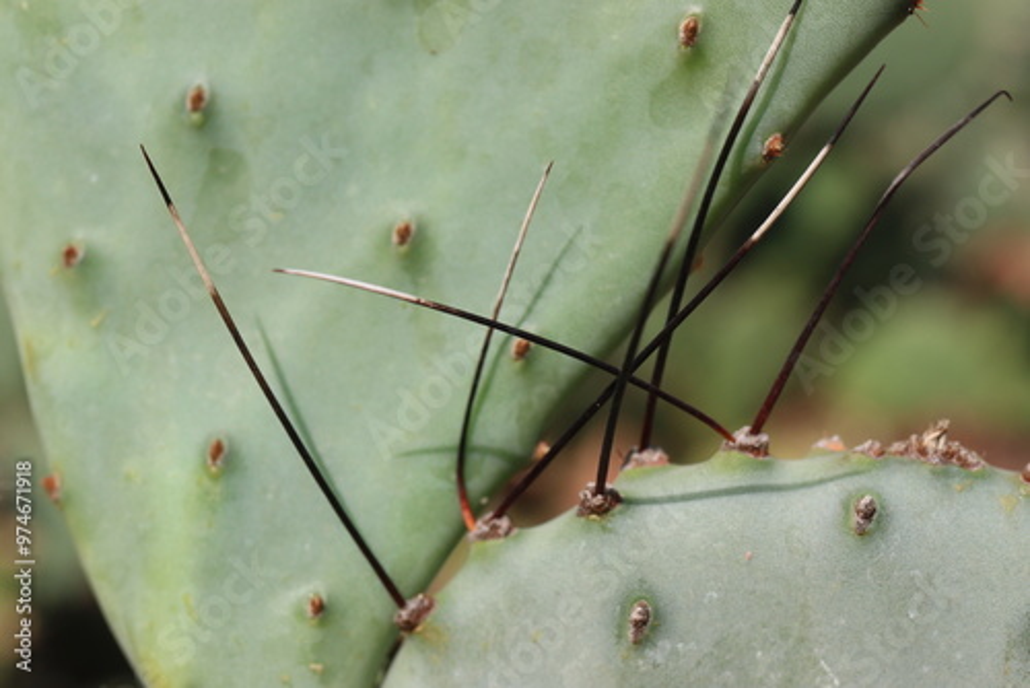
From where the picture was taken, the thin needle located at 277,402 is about 27 centimeters away.
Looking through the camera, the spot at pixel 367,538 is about 28 centimeters away.
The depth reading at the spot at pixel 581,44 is 27 centimeters.
